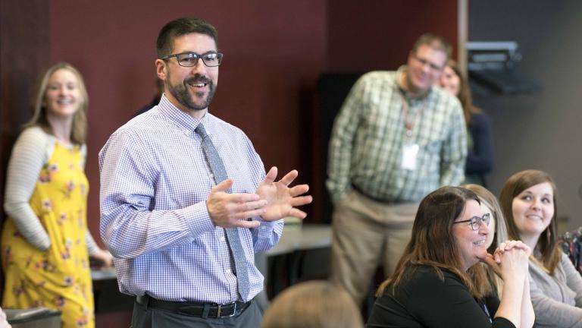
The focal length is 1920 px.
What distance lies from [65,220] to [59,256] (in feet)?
0.61

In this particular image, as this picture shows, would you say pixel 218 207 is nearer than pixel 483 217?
Yes

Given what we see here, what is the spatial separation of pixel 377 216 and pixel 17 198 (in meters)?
2.24

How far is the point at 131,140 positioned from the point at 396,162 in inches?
198

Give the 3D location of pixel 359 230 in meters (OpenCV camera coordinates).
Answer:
(0.38, 0.36, 10.55)

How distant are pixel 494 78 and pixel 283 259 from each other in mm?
3525

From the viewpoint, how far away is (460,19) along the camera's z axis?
1430 cm

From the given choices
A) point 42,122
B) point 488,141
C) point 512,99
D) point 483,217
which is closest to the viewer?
point 483,217

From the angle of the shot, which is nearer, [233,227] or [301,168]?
[233,227]

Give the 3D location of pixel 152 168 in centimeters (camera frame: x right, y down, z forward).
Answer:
(-38, 1, 528)

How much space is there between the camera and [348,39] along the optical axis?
14445mm

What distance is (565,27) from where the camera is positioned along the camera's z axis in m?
15.3

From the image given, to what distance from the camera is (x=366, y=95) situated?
1037 centimetres

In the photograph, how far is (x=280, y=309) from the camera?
10.9 ft

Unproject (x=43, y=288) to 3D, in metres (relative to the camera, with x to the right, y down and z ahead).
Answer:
(-1.19, 0.60, 9.23)

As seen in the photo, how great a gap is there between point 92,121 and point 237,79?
1.92 metres

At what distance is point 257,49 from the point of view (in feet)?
42.1

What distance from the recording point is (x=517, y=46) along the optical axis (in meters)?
15.5

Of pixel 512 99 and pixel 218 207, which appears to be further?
pixel 512 99

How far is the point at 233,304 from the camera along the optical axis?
5488 mm

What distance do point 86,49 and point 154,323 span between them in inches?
218

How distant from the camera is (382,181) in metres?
10.3

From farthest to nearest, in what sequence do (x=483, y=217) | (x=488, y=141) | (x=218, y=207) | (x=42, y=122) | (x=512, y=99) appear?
(x=512, y=99)
(x=488, y=141)
(x=42, y=122)
(x=483, y=217)
(x=218, y=207)
